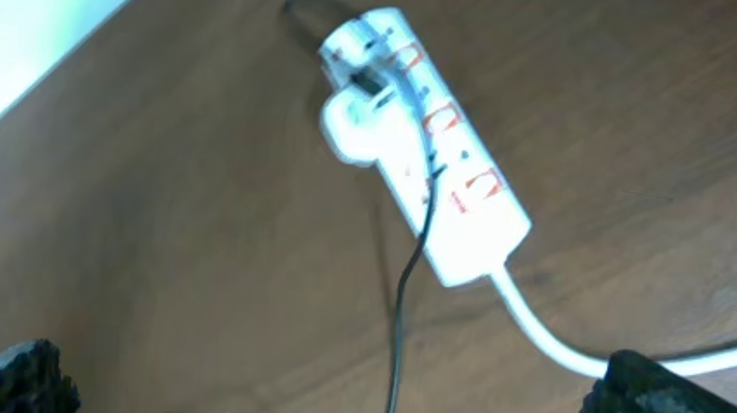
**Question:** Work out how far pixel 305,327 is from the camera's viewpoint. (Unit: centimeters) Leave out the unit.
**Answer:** 44

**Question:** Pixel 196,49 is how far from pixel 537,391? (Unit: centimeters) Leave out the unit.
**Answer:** 40

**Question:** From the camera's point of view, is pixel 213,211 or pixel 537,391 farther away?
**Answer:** pixel 213,211

